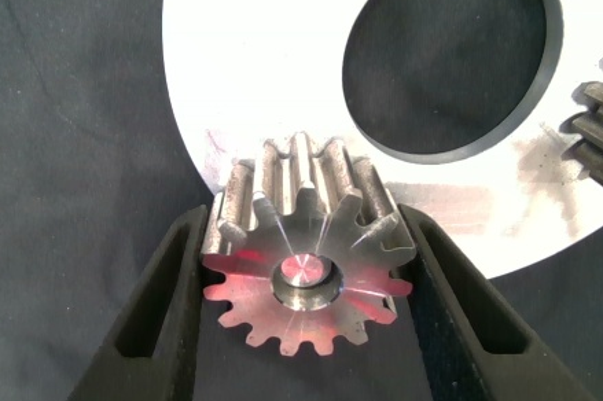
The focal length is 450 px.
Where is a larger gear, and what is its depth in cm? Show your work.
Pixel: (309, 242)
Opposite edges: (215, 300), (390, 199)
Span in pixels = √((390 - 215)² + (300 - 199)²) = 202 px
Physical span ≈ 4.7 cm
Distance from the camera = focal length · physical span / span in pixels = 450 · 4.7 / 202 = 10.5 cm
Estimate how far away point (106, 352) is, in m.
0.077
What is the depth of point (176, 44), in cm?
10.6
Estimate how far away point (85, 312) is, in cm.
16.7
